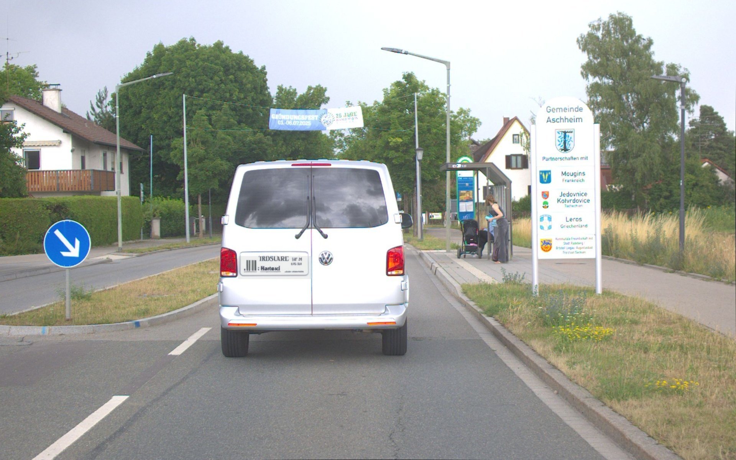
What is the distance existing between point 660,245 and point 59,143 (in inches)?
1986

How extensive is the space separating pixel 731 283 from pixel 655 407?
50.2ft

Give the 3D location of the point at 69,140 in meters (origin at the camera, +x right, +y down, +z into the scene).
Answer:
(-16.95, -4.85, 75.34)

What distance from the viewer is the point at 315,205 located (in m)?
12.2

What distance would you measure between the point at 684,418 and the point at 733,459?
135cm

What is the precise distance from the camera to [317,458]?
793 centimetres

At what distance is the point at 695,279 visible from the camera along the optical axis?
82.6ft

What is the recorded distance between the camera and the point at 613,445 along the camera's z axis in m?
8.42

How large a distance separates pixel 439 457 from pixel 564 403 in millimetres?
2400

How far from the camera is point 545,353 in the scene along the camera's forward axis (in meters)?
12.6

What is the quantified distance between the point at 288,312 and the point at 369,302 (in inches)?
29.4

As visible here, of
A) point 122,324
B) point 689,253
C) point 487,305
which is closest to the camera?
point 122,324

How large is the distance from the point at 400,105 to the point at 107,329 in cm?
5124

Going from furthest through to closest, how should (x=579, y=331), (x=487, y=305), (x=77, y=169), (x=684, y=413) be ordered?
(x=77, y=169) → (x=487, y=305) → (x=579, y=331) → (x=684, y=413)

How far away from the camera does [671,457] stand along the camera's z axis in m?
7.46

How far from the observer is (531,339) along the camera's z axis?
13.7 m

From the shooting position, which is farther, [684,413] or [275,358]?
[275,358]

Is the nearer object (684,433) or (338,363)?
(684,433)

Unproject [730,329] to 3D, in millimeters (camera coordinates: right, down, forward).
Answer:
(4152, 1175, 14948)

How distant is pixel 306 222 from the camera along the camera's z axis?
39.7ft

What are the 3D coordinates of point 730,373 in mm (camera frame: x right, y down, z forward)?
(2950, 1192, 10630)

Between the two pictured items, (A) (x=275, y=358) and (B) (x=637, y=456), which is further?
(A) (x=275, y=358)

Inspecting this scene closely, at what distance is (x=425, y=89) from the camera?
65971 millimetres
